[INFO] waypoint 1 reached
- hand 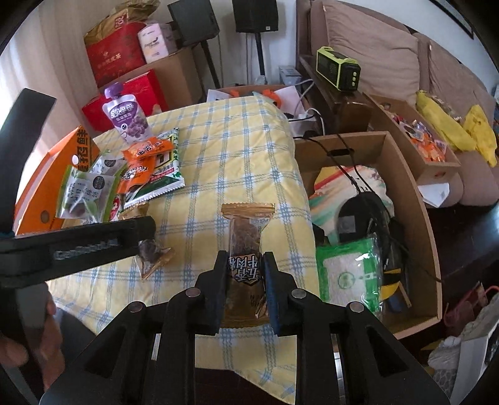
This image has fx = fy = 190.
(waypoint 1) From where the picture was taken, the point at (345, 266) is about 29.4 centimetres away.
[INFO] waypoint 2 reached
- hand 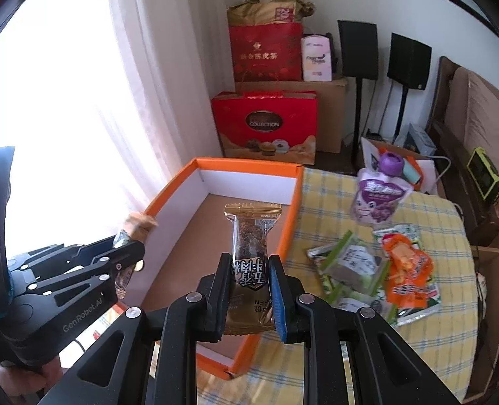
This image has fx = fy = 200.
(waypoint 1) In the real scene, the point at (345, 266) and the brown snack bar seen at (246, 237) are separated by 26.3 centimetres, point to point.
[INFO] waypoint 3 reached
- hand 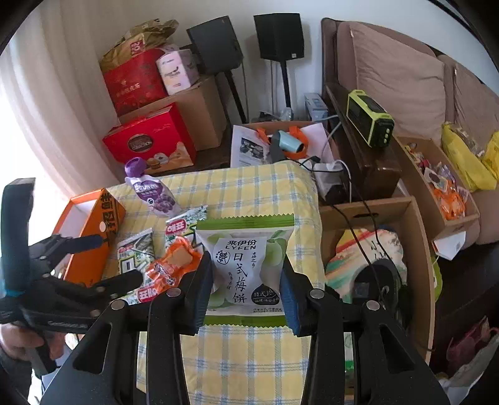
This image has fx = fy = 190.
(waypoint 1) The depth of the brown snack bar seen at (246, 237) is 11.8 centimetres.
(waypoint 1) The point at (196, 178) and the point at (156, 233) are 7.5 centimetres apart.
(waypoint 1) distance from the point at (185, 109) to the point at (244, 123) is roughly 14.3 centimetres
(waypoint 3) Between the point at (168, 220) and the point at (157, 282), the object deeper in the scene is the point at (168, 220).
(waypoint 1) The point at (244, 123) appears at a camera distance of 26.2 centimetres.
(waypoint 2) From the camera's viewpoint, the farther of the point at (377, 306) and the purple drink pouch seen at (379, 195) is the purple drink pouch seen at (379, 195).
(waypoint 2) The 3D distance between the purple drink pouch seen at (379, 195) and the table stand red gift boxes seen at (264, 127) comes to 44.8 centimetres.
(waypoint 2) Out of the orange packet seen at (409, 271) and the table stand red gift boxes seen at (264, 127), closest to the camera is the orange packet.
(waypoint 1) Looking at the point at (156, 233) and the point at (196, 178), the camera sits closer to the point at (156, 233).
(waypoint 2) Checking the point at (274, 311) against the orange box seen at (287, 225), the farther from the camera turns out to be the orange box seen at (287, 225).
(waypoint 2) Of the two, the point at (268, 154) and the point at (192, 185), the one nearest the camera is the point at (192, 185).
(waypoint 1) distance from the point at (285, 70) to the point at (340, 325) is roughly 97.8 centimetres
